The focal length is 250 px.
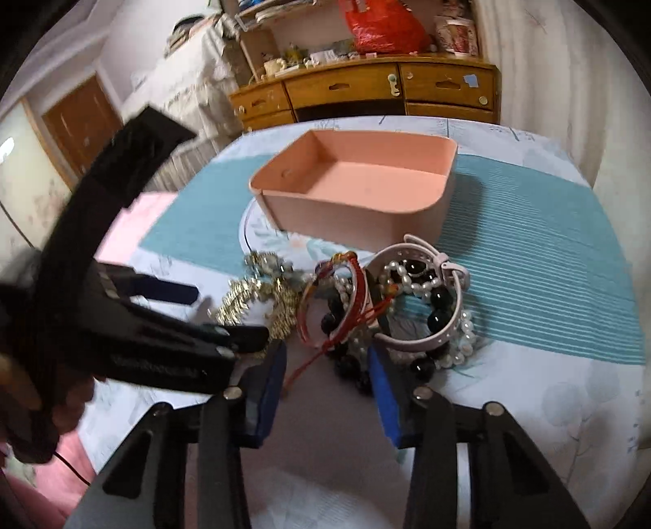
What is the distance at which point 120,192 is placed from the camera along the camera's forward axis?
69mm

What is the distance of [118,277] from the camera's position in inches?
4.75

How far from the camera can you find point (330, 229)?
0.652 feet

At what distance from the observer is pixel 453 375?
12.1cm

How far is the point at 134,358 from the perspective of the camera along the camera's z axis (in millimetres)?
68

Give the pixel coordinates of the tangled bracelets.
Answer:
(391, 310)

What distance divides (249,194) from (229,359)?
0.261 metres

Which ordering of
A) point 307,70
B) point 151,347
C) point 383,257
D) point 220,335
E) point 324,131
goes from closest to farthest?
1. point 151,347
2. point 220,335
3. point 383,257
4. point 324,131
5. point 307,70

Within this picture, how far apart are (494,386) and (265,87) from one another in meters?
1.250

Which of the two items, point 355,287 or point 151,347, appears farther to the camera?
point 355,287

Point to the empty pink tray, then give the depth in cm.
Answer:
(358,183), 25.5 cm

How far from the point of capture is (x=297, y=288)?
7.49 inches

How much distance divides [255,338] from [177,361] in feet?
0.213

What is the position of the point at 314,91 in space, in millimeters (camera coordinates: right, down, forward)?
(-46, -727, 860)

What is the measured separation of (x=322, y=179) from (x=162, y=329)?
0.239 metres

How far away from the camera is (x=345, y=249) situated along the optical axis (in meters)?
0.204

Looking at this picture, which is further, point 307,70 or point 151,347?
point 307,70

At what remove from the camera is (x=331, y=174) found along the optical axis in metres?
0.280

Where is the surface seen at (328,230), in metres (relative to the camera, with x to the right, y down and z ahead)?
(0.003, -0.028, 0.201)
